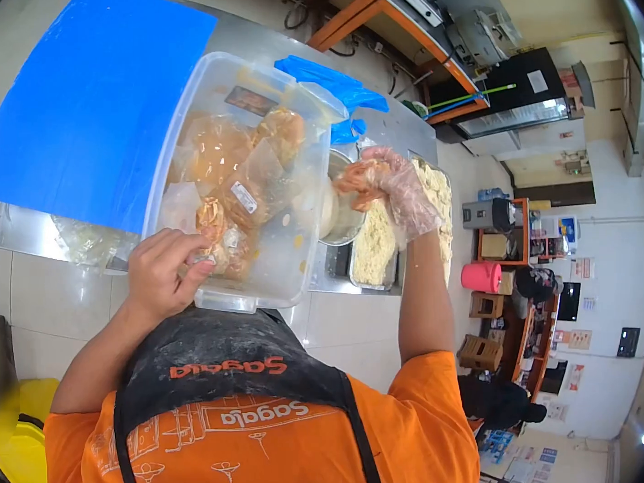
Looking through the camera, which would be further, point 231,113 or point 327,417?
point 231,113

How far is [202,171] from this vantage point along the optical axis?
55.3 centimetres

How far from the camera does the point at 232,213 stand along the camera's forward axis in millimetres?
585

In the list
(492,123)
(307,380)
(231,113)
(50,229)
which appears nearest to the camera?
(307,380)

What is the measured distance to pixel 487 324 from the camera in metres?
3.18

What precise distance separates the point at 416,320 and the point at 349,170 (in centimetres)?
25.7

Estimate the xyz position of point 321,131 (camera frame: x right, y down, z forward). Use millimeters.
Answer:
(5, -207, 508)

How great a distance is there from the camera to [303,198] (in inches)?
20.75

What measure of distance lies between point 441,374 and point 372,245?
21.62 inches

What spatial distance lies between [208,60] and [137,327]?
427 millimetres

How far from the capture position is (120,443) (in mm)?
141

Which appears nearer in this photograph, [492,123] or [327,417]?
[327,417]

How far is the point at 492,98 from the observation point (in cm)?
181.0

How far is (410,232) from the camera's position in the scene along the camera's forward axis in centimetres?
40.8

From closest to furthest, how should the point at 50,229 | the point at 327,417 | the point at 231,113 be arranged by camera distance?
1. the point at 327,417
2. the point at 50,229
3. the point at 231,113

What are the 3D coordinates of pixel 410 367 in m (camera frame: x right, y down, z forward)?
(0.143, 0.191, 0.389)

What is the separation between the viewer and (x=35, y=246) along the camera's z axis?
1.137 feet

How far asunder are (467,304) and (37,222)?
11.553ft

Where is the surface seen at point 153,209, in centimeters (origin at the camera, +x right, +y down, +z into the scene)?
(-22.5, -4.4, 33.0)

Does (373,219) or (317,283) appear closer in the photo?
(317,283)

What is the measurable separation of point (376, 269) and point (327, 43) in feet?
5.22

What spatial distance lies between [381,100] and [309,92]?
354mm

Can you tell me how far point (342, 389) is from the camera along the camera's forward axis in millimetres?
257
